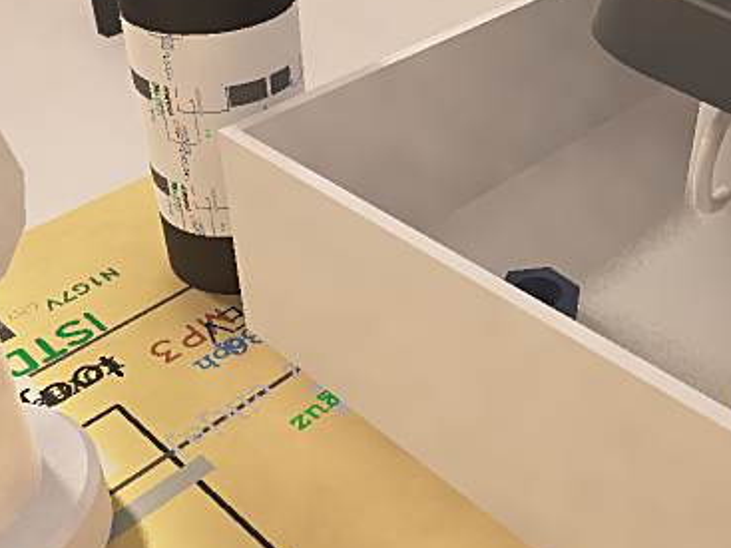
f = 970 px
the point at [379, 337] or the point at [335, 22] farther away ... point at [335, 22]
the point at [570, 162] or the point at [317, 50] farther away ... point at [317, 50]
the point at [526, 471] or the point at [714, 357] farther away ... point at [714, 357]
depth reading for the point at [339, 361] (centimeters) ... 46
